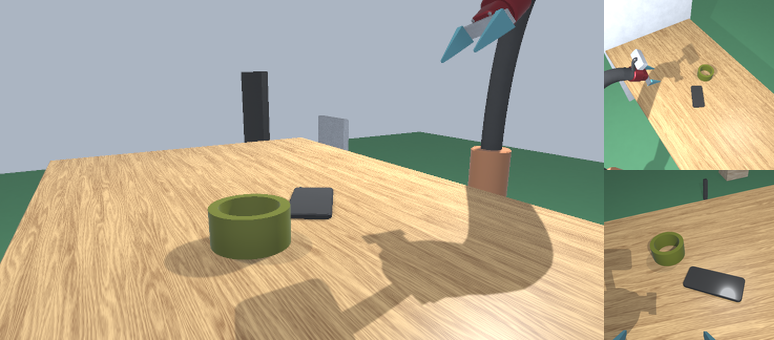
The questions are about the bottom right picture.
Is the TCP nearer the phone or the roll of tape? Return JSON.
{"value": "phone"}
